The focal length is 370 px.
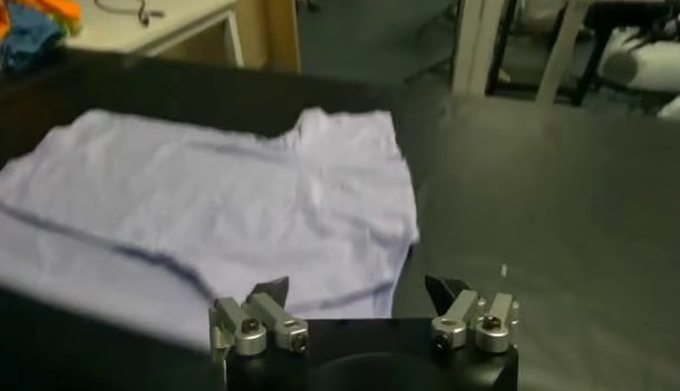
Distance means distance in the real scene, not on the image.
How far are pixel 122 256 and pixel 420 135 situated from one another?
16.96 inches

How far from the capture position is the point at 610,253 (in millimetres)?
375

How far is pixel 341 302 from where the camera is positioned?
0.345 metres

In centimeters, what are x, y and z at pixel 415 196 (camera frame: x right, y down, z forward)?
(9.4, 0.1, 46.0)

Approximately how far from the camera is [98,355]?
0.317 m

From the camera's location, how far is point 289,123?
617 millimetres

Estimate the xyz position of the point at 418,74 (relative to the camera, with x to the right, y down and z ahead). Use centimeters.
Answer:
(59.1, -91.3, 276.2)

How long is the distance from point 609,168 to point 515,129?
0.137 meters

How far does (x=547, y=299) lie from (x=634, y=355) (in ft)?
0.237

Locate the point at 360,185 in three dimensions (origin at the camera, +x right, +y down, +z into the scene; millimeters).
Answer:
(27, -13, 478)

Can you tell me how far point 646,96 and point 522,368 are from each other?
2721 mm

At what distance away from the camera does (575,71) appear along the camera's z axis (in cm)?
257.8

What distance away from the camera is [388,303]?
0.342 m

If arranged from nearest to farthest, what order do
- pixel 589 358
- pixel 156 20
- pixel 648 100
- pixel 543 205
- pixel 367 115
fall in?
pixel 589 358
pixel 543 205
pixel 367 115
pixel 156 20
pixel 648 100

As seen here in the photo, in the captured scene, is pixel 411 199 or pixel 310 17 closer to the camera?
pixel 411 199

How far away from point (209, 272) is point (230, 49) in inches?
45.48

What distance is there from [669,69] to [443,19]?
7.112ft

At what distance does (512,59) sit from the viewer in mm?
2804

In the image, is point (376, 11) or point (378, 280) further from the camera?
point (376, 11)

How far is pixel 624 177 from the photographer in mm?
466

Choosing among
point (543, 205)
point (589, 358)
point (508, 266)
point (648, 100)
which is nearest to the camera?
point (589, 358)

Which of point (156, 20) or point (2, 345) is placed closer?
point (2, 345)

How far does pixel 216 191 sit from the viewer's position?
48.2 cm
